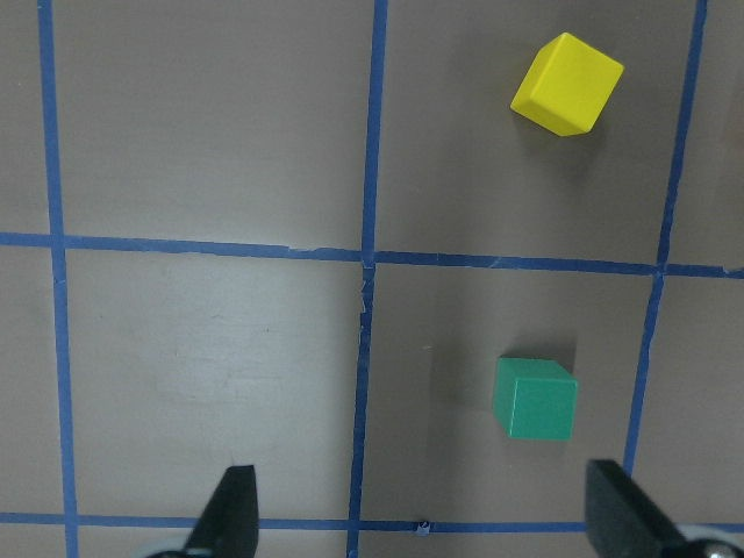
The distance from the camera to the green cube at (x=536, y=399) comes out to 41 centimetres.
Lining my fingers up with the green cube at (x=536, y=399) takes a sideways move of 11 centimetres to the right.
